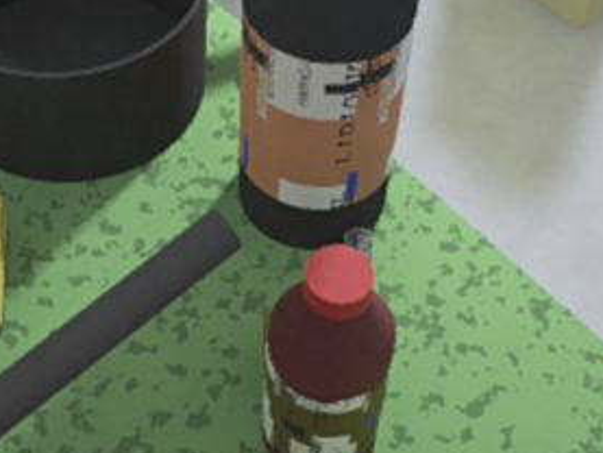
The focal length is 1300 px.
farther of the pot seen at column 72, row 9 and point column 25, row 327 ... pot seen at column 72, row 9
point column 310, row 188 z distance from camera (cm) ... 69.7
camera range to point column 22, row 188 (cm) ... 75.9
camera depth of point column 351, row 18 (cm) ... 59.4
point-to-point distance point column 310, row 188–the pot seen at column 72, row 9 (cm) ... 24.5
camera range to point column 486, row 260 (cm) ... 74.6
d(point column 22, row 188, point column 486, row 260) (cm) ... 27.3
point column 9, row 25 depth from viewpoint (cm) ... 83.1
